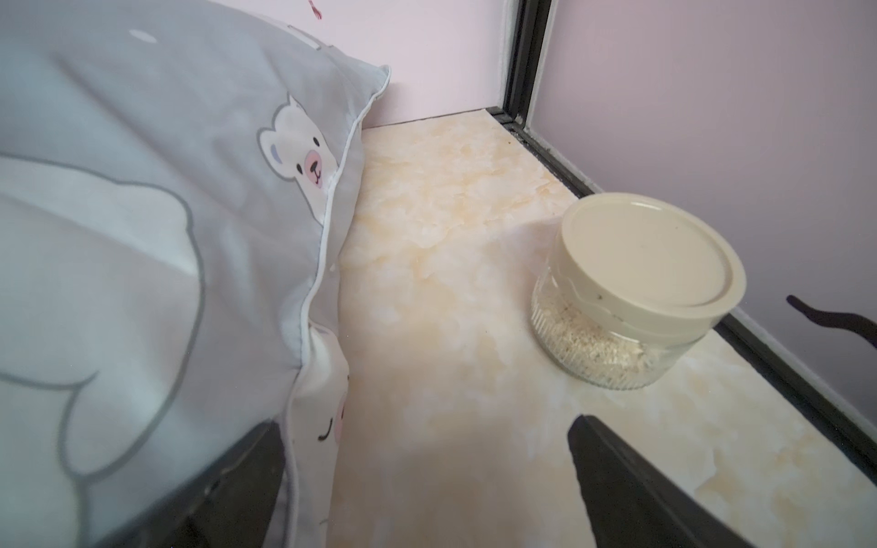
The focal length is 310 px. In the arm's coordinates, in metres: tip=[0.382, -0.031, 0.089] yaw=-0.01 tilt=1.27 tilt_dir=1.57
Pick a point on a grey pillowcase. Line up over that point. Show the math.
Grey pillowcase: at (190, 101)
Where the gripper would land: (437, 504)
Error right in the image ≈ -0.106 m
Error up in the image ≈ 0.113 m
Image right, in the arm's axes = (cos(yaw), sin(yaw)) = (cos(-0.01), sin(-0.01)) = (1.000, -0.010)
Image up, in the arm's axes = (-sin(yaw), cos(yaw)) = (0.010, 1.000)
Move = error right × image right + error up × image up = -0.106 × (1.000, -0.010) + 0.113 × (0.010, 1.000) = (-0.105, 0.114) m
Target = tip + move = (0.382, -0.031) + (-0.105, 0.114) = (0.277, 0.083) m
Length of the move = √((-0.105)² + 0.114²) = 0.155 m
Lined up already (within 0.02 m)? 0.155 ≥ 0.02, so no
